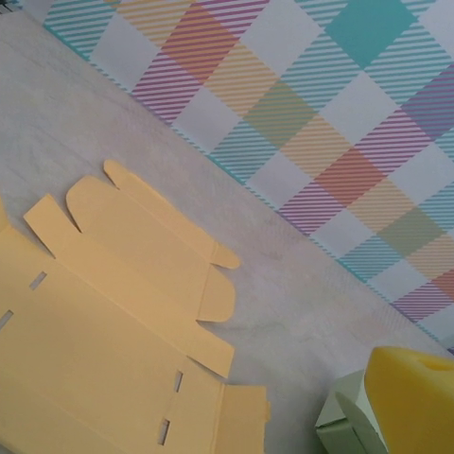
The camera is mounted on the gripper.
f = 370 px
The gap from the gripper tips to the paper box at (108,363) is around 211 mm.
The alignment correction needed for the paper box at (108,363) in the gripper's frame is 53 mm left and 146 mm down.
